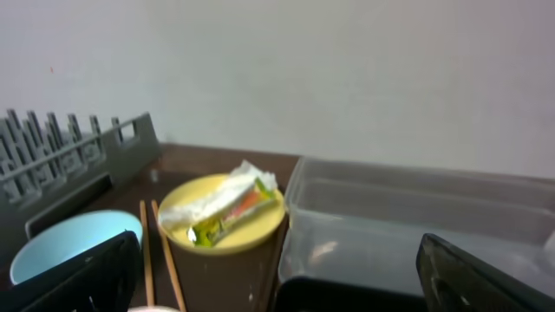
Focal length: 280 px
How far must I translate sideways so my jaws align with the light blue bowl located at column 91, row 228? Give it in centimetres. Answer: left by 22.8 centimeters
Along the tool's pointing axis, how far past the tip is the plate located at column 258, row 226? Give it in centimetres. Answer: 25.2 centimeters
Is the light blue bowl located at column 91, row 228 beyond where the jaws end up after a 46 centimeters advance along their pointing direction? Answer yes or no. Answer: no
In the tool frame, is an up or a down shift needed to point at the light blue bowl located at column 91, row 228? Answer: down
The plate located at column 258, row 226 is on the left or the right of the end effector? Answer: left
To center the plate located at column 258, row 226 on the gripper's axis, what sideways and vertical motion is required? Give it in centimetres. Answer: left by 2.5 centimeters, down by 19.0 centimeters
